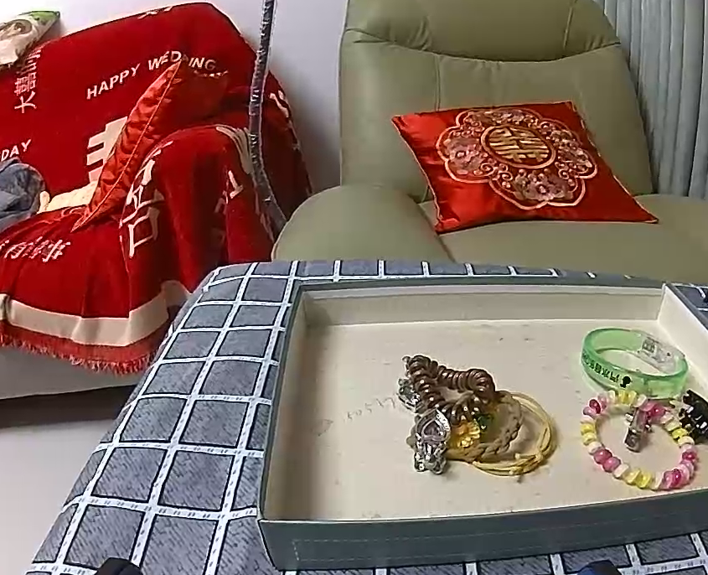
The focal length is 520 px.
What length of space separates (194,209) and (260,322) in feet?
1.65

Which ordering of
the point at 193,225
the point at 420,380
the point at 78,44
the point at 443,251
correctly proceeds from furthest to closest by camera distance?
1. the point at 78,44
2. the point at 193,225
3. the point at 443,251
4. the point at 420,380

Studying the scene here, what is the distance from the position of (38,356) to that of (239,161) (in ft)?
1.88

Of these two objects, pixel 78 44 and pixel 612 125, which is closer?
pixel 612 125

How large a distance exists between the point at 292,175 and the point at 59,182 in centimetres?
68.4

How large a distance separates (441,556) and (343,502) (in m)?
0.06

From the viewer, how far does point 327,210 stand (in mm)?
808

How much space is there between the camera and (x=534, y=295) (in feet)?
1.21

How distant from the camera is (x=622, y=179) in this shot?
1.14 m

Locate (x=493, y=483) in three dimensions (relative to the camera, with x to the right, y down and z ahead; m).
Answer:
(0.069, 0.093, 0.231)

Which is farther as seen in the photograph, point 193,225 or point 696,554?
point 193,225

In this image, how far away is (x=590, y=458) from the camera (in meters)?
0.24

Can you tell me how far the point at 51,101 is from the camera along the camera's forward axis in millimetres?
1305

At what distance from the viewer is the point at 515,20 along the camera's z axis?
1.14m

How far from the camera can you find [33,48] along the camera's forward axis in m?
1.31

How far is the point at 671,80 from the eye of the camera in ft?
3.58

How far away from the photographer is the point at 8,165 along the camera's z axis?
123.0cm

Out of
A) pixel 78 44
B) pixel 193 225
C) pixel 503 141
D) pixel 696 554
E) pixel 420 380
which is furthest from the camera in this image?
pixel 78 44

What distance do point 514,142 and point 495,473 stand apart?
32.97 inches

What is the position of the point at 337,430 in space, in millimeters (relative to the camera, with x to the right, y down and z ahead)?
(-9, 77, 273)

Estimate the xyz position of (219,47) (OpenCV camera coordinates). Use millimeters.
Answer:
(-377, -718, 1361)

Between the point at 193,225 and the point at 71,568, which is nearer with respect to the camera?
the point at 71,568

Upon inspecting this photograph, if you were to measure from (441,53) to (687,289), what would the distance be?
3.063 ft
